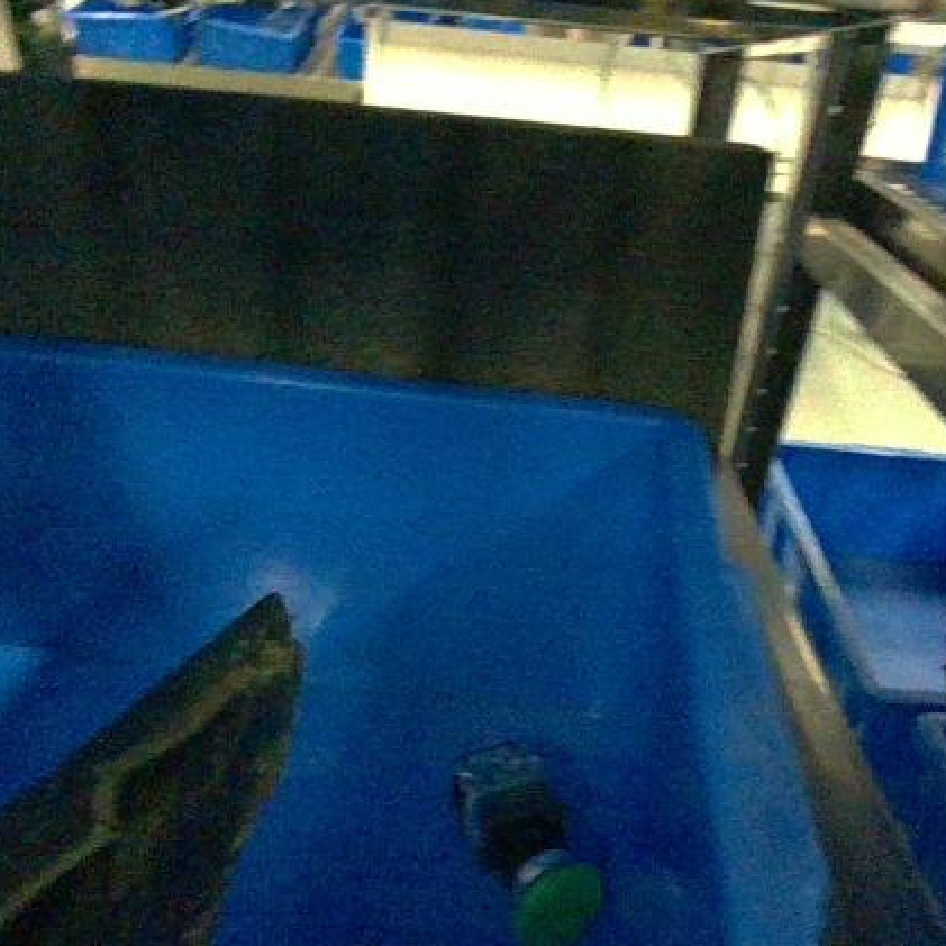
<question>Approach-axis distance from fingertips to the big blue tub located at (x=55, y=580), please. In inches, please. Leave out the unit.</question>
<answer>9.7</answer>
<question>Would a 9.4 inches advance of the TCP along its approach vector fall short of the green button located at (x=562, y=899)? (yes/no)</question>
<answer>No</answer>
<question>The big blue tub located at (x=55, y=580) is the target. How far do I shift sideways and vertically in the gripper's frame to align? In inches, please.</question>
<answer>left 9.4, then down 8.3</answer>
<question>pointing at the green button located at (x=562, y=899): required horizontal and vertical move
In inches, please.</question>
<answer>left 0.1, then down 9.5</answer>
